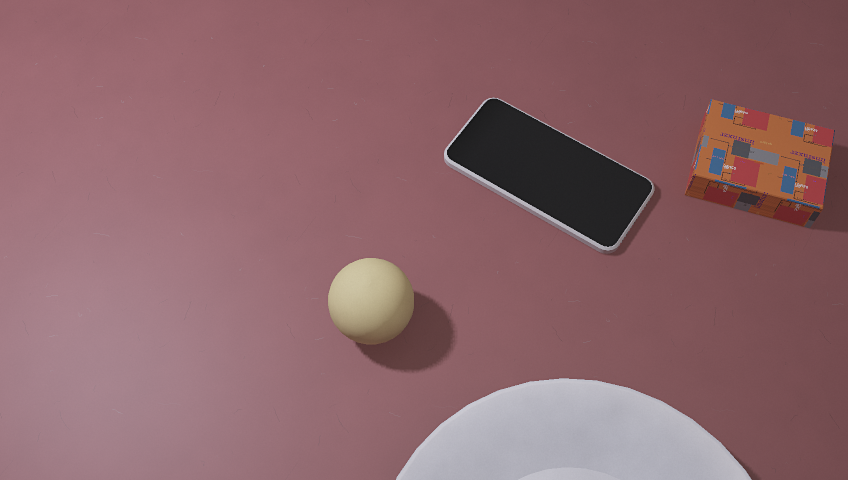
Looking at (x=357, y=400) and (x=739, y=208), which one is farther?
(x=739, y=208)

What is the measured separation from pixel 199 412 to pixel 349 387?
0.323 feet

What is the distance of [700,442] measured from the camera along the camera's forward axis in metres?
0.601

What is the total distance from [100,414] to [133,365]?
1.49 inches

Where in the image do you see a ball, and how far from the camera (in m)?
[371, 301], 0.612 m

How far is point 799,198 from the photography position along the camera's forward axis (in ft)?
2.219

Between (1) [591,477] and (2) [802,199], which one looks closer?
(1) [591,477]

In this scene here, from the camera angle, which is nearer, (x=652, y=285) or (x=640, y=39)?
(x=652, y=285)

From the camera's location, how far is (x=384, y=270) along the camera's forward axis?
623 mm

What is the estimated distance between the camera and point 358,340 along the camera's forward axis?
629 mm

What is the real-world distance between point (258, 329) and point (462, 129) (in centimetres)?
21.3

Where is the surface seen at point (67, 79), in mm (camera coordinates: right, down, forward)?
(-280, -126, 764)

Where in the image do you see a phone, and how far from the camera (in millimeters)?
(550, 174), 711 millimeters

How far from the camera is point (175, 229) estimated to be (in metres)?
0.699

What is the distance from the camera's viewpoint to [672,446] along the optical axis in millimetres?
605

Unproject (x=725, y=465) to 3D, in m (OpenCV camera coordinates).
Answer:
(0.184, 0.137, 0.594)

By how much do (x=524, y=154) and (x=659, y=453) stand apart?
23.7 centimetres

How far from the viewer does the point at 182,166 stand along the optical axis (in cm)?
72.5

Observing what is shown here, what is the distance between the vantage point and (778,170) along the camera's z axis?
68.8 centimetres
